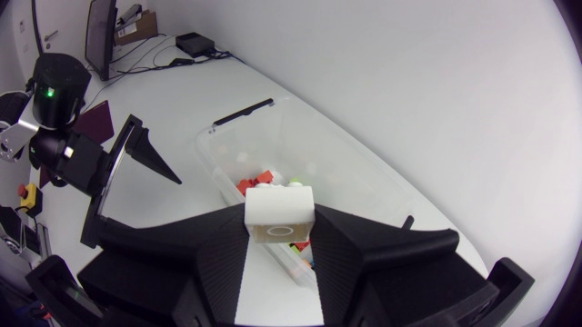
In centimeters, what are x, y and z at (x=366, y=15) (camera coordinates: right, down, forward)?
(19.6, -32.3, 38.0)

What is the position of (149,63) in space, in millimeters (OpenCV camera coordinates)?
(-621, -421, 753)

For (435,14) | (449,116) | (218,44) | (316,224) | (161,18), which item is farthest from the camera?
(161,18)

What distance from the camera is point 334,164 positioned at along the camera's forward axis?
331 mm

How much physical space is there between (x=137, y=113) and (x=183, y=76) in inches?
9.43

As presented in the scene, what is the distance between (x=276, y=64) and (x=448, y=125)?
573mm

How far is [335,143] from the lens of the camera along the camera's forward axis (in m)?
0.317

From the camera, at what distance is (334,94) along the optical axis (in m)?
0.576

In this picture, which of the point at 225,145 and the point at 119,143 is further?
the point at 225,145

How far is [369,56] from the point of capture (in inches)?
17.19

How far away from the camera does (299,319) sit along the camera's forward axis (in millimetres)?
265

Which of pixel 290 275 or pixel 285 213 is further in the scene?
pixel 290 275

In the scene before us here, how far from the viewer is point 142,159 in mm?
196

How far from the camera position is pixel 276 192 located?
0.092 metres

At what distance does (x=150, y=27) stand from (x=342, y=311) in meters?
2.327

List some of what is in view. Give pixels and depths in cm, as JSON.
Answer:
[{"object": "white brick", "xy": [279, 211], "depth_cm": 8.7}]

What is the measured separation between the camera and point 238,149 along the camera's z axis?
33.6 cm

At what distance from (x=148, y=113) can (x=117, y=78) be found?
0.393m
